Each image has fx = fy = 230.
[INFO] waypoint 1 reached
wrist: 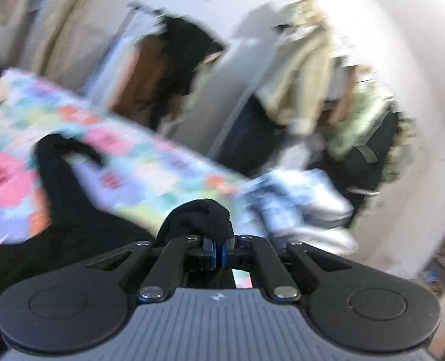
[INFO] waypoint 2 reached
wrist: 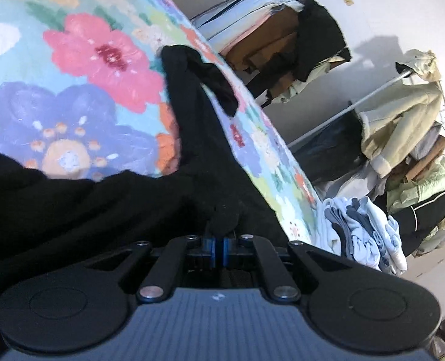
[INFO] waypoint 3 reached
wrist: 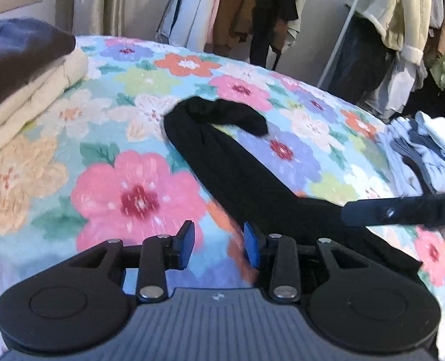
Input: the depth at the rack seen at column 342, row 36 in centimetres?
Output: Approx. 85.7 centimeters
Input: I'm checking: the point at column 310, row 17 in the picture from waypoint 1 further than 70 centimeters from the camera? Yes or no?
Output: Yes
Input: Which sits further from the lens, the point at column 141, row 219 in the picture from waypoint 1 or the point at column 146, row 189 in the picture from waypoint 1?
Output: The point at column 146, row 189 in the picture from waypoint 1
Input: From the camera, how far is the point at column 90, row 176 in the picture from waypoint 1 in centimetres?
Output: Approx. 41.6 centimeters
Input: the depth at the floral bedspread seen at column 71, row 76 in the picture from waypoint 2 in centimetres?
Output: Approx. 13.6 centimeters
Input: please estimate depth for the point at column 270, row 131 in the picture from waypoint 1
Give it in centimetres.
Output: Approx. 128.9 centimeters
